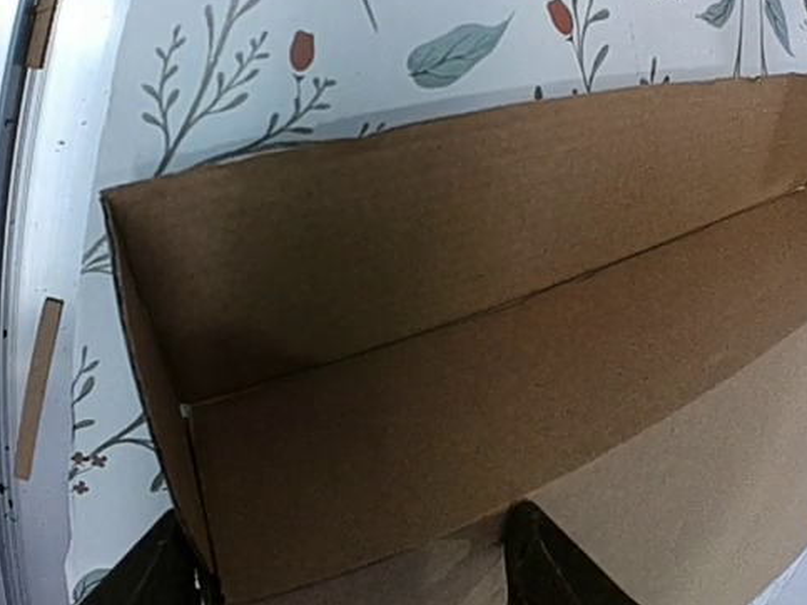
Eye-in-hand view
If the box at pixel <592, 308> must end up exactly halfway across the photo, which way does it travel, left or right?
left
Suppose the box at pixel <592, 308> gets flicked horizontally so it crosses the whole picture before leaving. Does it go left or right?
left
